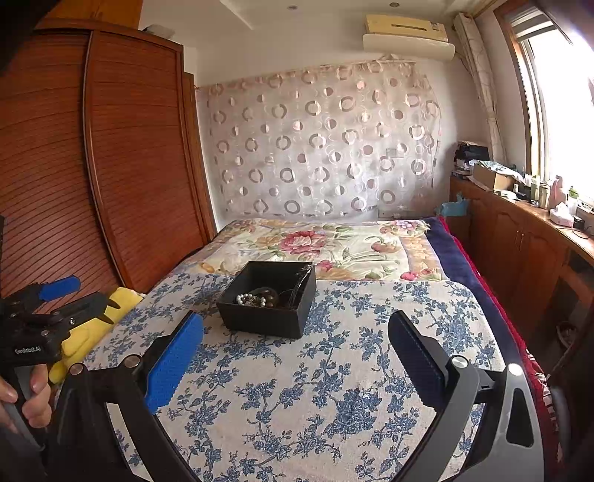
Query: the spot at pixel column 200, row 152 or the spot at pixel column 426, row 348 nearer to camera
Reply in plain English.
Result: From the camera's viewpoint, the closer of the spot at pixel column 200, row 152 and the spot at pixel column 426, row 348 is the spot at pixel column 426, row 348.
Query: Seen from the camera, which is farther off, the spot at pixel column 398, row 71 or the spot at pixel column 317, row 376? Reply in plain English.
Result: Given the spot at pixel column 398, row 71 and the spot at pixel column 317, row 376, the farther one from the lens is the spot at pixel column 398, row 71.
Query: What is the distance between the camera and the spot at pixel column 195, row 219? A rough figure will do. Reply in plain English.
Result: The spot at pixel column 195, row 219 has a depth from the camera of 138 cm.
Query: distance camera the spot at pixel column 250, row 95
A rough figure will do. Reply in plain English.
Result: The depth at the spot at pixel column 250, row 95 is 183 cm.
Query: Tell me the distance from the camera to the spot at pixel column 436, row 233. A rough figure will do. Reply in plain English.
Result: The depth of the spot at pixel column 436, row 233 is 117 cm.
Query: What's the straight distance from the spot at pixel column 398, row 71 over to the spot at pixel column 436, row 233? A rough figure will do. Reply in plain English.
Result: The Euclidean distance from the spot at pixel column 398, row 71 to the spot at pixel column 436, row 233 measures 155 cm.
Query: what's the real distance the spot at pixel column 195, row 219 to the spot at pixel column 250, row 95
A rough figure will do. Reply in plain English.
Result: The real-world distance between the spot at pixel column 195, row 219 and the spot at pixel column 250, row 95 is approximately 140 cm.
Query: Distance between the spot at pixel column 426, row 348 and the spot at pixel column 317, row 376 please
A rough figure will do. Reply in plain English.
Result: The spot at pixel column 426, row 348 and the spot at pixel column 317, row 376 are 22 cm apart.
